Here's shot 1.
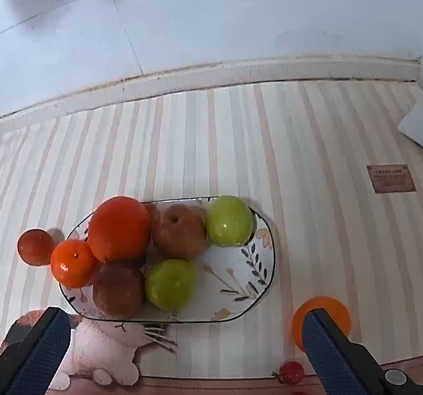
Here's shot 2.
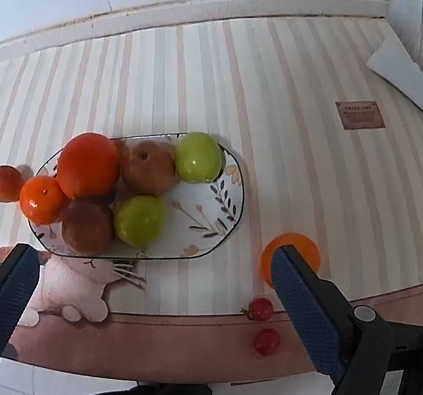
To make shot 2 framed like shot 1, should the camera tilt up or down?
up

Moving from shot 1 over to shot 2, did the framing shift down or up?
down

